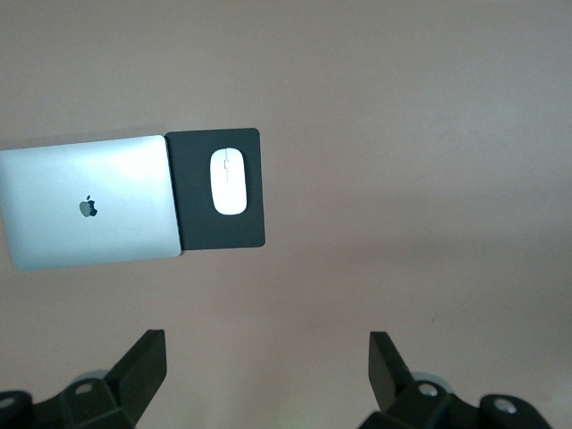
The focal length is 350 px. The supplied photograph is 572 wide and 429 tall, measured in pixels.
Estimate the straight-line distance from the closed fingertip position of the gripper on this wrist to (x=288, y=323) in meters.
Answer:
0.503

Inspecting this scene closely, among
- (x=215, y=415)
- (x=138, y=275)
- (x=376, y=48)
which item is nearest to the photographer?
(x=376, y=48)

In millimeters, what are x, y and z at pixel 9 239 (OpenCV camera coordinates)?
(-496, 37, 609)

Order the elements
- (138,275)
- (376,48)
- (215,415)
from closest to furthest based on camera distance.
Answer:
(376,48), (138,275), (215,415)

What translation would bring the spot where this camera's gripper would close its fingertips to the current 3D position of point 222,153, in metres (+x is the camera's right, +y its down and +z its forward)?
(-0.102, -0.173, 0.428)

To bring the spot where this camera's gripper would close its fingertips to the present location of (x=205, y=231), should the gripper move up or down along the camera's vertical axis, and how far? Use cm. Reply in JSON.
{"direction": "up", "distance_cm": 4.0}

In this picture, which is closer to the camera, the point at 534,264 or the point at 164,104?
the point at 164,104

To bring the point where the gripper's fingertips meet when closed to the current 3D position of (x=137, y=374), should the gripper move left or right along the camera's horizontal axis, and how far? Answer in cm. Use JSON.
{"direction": "left", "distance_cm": 4.3}

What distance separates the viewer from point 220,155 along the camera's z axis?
23.31 inches

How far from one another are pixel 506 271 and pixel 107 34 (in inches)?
32.02

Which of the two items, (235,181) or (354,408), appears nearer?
(235,181)

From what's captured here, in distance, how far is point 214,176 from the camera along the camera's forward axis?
596 millimetres

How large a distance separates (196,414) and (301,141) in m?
0.561

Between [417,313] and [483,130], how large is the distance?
0.348 m

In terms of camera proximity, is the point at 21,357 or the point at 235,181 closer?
the point at 235,181

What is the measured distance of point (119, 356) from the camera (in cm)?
65.3

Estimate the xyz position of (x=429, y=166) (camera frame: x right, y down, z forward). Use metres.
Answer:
(0.248, -0.091, 0.608)

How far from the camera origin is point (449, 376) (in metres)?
0.669

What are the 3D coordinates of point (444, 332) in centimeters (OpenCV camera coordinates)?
(29.6, 21.6, 65.5)

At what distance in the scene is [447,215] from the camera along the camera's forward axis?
24.47 inches

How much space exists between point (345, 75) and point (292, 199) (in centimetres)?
22.8

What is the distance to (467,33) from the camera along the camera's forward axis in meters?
0.575

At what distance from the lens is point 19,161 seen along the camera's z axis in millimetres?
586

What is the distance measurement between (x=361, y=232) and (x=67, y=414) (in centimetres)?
56.4

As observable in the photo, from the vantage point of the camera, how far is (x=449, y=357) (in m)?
0.663

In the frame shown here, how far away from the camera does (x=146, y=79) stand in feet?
1.898

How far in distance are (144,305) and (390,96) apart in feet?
1.894
